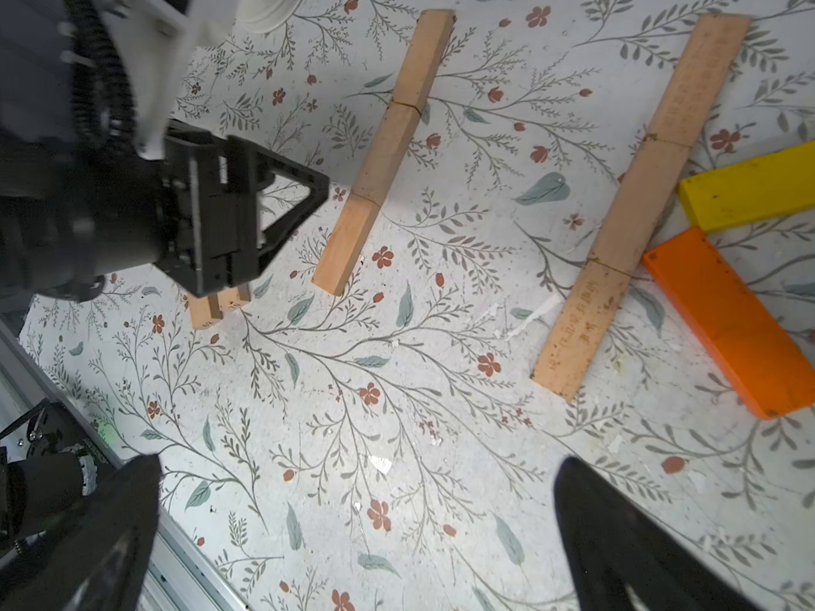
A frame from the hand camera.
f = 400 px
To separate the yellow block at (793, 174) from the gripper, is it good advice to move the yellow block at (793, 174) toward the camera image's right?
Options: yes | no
yes
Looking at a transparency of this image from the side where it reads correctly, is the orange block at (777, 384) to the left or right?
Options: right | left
right
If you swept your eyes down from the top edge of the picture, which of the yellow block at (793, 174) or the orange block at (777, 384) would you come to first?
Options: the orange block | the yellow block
the yellow block
